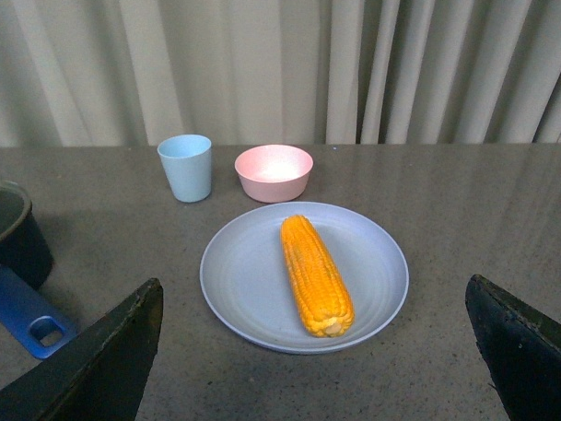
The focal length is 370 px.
Is the gap between the fingertips and the corn smaller than 10 cm?
nope
